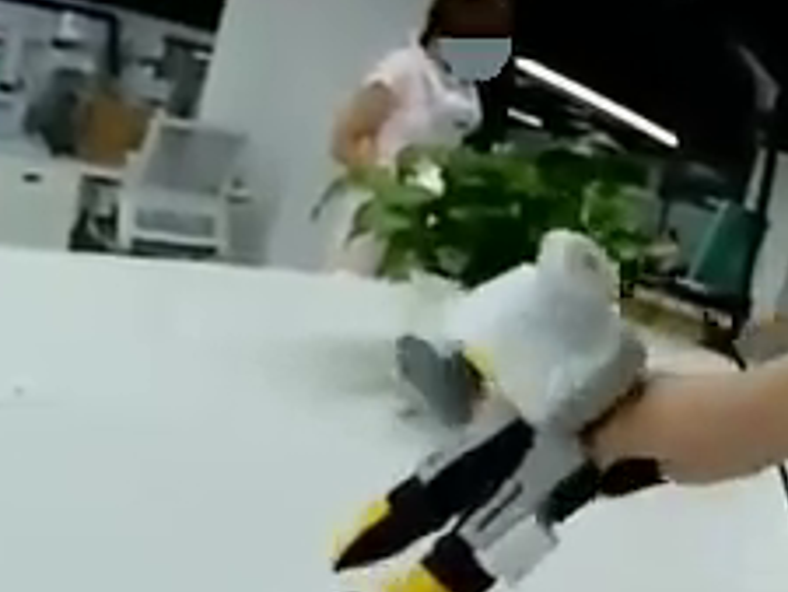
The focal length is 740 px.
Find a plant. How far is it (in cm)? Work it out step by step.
Location: (460, 218)
Endpoints: (358, 217), (639, 217)
Span in pixels = 639 - 358 = 281 px
Physical span ≈ 32.5 cm
Depth = focal length * physical span / span in pixels = 740 * 32.5 / 281 = 85.6 cm
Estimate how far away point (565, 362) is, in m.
0.306
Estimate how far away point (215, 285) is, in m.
1.135
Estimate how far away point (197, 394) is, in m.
0.672
